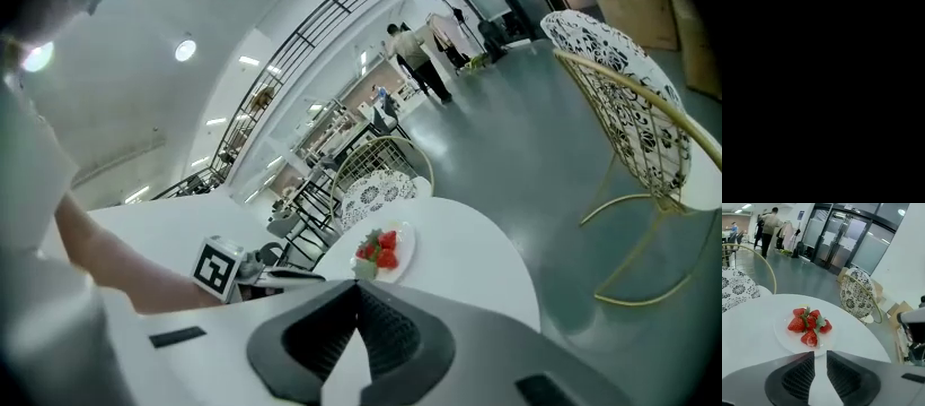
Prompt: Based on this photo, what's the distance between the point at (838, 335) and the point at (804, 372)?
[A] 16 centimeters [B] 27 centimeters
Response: [A] 16 centimeters

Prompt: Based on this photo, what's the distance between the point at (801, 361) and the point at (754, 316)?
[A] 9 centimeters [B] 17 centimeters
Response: [B] 17 centimeters

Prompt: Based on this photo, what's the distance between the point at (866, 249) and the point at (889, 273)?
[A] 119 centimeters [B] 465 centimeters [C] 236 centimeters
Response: [A] 119 centimeters

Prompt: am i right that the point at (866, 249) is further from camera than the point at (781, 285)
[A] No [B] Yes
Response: [B] Yes

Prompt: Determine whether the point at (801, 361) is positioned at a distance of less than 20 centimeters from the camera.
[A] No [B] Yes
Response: [B] Yes

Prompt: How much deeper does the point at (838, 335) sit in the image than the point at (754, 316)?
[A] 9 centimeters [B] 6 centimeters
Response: [B] 6 centimeters

